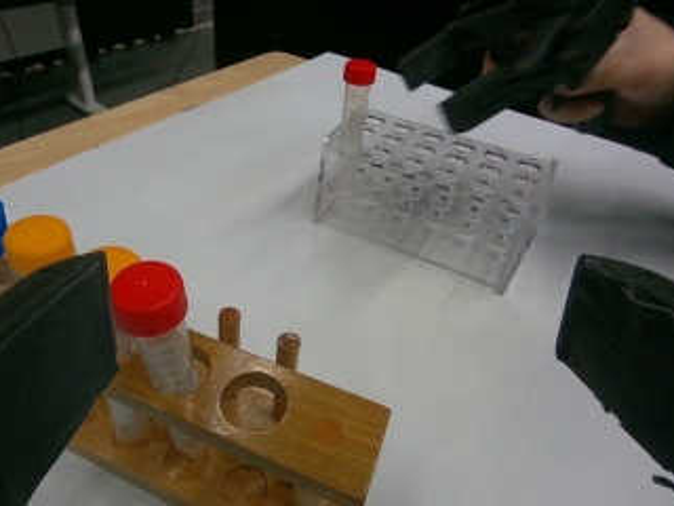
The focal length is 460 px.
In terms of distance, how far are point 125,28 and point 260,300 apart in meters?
2.42

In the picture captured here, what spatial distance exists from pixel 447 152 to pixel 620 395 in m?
0.29

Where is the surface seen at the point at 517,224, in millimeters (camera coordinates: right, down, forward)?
(115, -18, 308)

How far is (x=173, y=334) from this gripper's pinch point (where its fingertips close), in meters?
0.06

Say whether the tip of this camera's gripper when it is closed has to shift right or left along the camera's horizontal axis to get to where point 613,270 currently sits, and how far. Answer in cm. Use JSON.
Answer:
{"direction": "right", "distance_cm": 4.7}

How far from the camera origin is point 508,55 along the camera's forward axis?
1.043 feet

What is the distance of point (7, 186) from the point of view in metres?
0.36

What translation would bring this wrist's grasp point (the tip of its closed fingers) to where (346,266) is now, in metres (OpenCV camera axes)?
(0.008, 0.002, 0.227)

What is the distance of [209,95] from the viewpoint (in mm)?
574

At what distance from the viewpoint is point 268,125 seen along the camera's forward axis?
1.619 feet

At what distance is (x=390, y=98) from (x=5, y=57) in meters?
1.53

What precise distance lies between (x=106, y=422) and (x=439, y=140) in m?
0.30

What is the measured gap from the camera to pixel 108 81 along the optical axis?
6.424 ft

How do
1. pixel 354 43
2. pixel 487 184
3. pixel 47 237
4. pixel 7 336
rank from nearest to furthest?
pixel 7 336
pixel 47 237
pixel 487 184
pixel 354 43

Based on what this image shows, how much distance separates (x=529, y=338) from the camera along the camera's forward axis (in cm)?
31.2

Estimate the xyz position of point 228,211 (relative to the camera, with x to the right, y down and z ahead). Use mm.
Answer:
(-90, -34, 371)

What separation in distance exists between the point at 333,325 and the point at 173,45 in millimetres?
2530

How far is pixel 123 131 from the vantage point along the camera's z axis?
48.3 cm

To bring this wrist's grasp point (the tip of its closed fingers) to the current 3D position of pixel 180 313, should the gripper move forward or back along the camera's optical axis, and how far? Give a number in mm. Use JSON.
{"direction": "forward", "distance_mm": 19}

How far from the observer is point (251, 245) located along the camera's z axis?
1.128ft

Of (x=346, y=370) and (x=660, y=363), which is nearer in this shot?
(x=660, y=363)

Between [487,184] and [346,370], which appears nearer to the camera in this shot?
[346,370]

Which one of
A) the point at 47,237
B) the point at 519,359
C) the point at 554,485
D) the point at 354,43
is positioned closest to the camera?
the point at 47,237

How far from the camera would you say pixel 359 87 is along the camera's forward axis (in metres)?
0.30

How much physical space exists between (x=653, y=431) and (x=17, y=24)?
190.7 cm

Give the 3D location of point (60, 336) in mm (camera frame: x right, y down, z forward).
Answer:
(-42, 13, 66)

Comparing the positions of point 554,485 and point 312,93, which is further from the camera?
point 312,93
